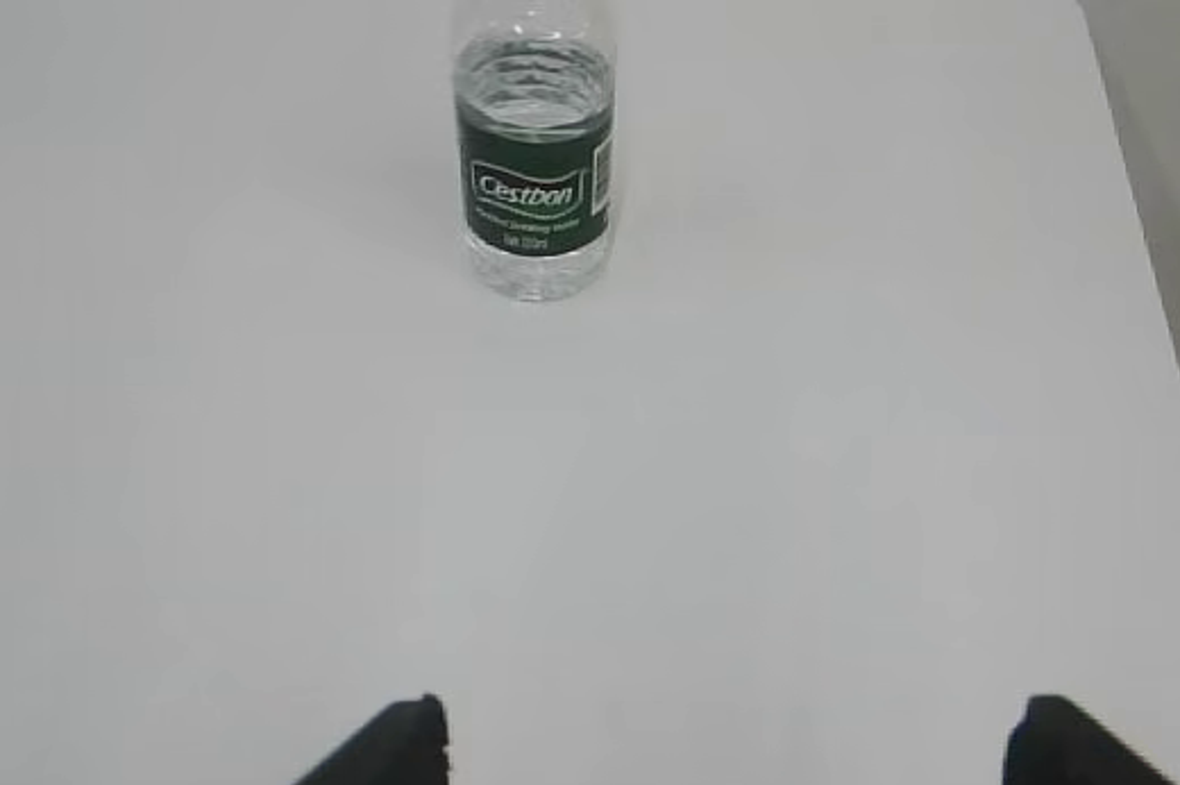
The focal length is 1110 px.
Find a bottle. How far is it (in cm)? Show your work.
Location: (534, 166)
Edge pixels: (459, 150), (613, 150)
Apparent span = 613 − 459 = 154 px
True span ≈ 5.8 cm
Distance = focal length × true span ÷ apparent span = 1110 × 5.8 ÷ 154 = 41.8 cm
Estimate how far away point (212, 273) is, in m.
0.461
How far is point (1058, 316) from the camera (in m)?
0.509
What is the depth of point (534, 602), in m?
0.385
